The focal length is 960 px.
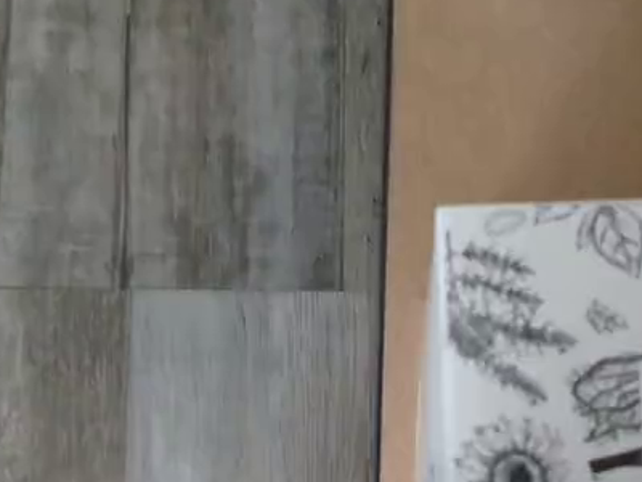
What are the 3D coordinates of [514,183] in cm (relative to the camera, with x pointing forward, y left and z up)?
(30.9, -6.2, 1.8)

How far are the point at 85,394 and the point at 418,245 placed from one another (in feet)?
0.500

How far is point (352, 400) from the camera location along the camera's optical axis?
376mm

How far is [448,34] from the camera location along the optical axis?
31.7cm

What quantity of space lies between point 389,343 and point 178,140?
0.137 meters

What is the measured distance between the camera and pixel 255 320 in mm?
382

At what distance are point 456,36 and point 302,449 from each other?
16.7cm

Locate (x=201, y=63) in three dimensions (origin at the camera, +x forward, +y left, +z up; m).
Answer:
(0.397, 0.048, 0.072)

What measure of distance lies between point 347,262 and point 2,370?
0.138 m

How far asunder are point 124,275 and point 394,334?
0.424 ft

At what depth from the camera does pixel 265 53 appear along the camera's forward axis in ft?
1.300

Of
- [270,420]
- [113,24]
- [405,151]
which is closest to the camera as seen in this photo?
[405,151]

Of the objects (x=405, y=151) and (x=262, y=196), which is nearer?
(x=405, y=151)

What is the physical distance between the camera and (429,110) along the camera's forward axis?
314 mm

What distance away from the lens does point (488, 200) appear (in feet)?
1.012

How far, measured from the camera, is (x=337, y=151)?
38.9cm

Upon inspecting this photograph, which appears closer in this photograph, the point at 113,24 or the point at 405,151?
the point at 405,151

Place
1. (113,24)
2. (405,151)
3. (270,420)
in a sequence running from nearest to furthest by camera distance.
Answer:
(405,151) → (270,420) → (113,24)

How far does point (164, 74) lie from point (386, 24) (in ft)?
0.302

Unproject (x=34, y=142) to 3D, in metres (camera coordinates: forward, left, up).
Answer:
(0.396, 0.113, 0.039)

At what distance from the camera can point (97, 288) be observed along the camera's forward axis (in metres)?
0.387

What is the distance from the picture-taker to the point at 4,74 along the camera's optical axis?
0.401 meters

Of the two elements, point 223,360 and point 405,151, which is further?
point 223,360
